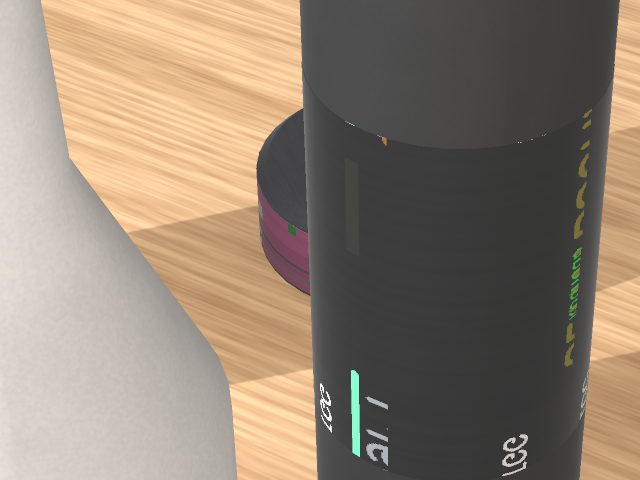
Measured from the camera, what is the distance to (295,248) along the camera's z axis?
62.7cm

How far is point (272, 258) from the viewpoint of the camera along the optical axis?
2.112 feet

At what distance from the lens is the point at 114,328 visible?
30.6 centimetres

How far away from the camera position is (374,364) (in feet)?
1.649

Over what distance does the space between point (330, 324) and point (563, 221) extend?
0.071 metres

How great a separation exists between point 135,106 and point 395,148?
0.937ft

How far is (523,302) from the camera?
48.4 centimetres

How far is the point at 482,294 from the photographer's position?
1.572 ft

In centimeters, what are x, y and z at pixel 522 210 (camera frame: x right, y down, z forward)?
(4.8, -0.7, 46.5)

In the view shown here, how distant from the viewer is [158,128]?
0.715 meters

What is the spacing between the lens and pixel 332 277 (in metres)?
0.497

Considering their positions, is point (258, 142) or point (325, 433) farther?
point (258, 142)

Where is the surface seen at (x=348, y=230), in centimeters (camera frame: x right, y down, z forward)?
(0.7, -0.2, 48.1)

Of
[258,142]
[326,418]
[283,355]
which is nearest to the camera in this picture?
[326,418]

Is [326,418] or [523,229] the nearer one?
[523,229]

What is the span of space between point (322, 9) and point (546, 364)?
116mm

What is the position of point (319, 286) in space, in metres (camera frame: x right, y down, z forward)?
(0.000, 0.012, 0.508)

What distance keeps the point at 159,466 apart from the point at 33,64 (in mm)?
71

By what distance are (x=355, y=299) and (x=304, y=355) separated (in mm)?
128

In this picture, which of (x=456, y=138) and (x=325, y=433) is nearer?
(x=456, y=138)

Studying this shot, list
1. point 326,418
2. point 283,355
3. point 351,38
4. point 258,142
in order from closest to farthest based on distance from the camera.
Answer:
point 351,38 < point 326,418 < point 283,355 < point 258,142

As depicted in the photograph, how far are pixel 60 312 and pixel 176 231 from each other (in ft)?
1.217

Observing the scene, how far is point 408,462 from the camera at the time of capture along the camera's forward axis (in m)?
0.519
